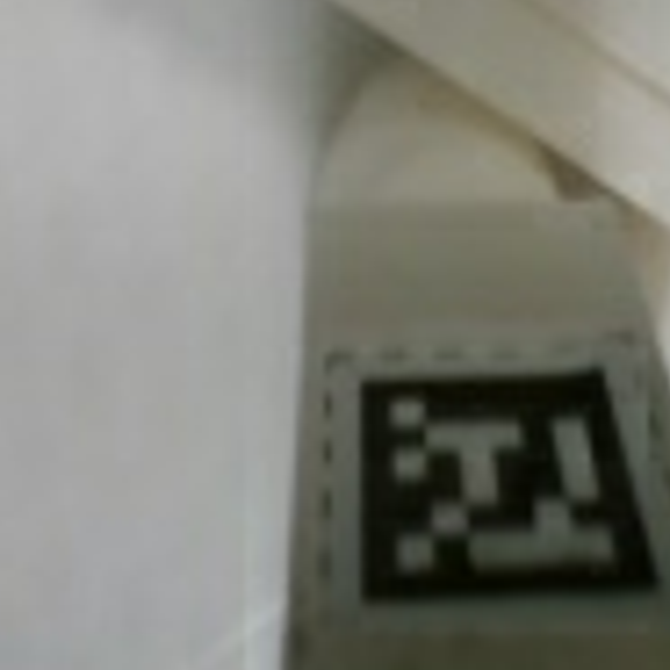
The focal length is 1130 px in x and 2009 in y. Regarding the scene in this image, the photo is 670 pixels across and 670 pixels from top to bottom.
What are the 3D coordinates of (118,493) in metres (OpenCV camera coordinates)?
(-0.028, 0.012, 0.153)

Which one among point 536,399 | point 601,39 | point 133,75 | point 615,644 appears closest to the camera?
point 615,644

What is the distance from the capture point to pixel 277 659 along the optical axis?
0.519 ft

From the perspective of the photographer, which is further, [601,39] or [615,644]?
[601,39]

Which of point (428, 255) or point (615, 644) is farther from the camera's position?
point (428, 255)

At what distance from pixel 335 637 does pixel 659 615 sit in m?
0.019

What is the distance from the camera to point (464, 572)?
6.9 cm

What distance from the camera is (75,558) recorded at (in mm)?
155

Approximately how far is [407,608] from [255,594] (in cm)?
9.0

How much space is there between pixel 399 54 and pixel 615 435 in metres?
0.069

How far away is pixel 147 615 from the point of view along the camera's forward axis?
0.515 feet

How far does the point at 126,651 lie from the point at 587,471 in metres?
0.096

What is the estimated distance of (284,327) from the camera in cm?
14.9

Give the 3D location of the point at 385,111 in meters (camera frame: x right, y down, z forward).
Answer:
(0.006, -0.015, 0.134)

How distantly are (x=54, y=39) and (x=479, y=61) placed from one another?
0.179 feet

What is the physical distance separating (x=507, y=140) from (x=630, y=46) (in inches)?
0.56

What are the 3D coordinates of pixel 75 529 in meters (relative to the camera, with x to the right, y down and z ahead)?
(-0.034, 0.015, 0.154)

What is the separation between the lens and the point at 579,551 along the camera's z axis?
68mm

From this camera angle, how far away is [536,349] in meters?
0.086

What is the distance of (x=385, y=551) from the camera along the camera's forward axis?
7.7 centimetres

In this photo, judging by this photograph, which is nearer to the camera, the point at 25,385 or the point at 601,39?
the point at 601,39

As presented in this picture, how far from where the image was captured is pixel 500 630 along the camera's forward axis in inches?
2.53

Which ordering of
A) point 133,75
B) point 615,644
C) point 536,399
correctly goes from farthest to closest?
point 133,75
point 536,399
point 615,644
